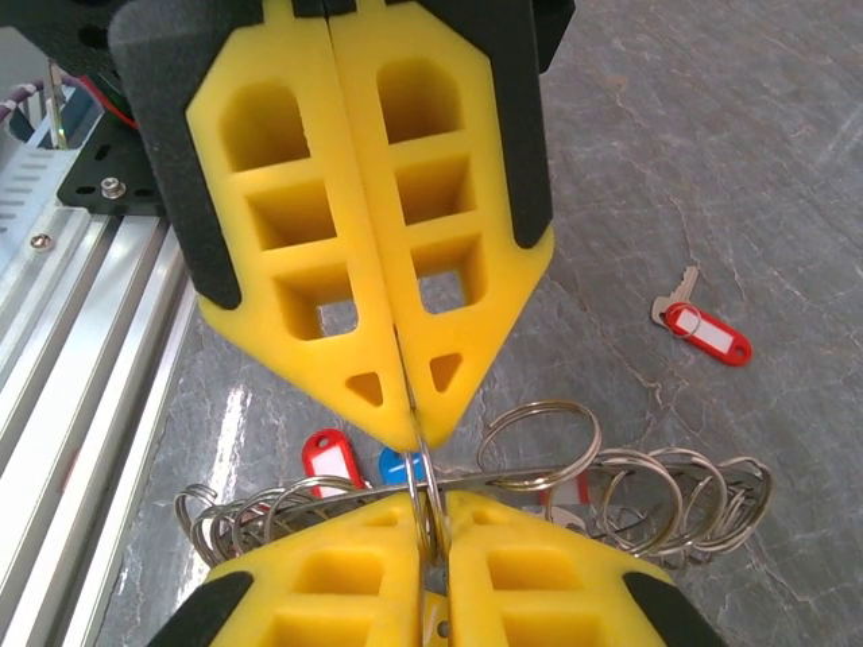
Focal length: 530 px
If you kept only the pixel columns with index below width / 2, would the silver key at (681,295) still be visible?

no

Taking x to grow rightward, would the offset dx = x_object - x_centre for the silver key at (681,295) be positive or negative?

positive

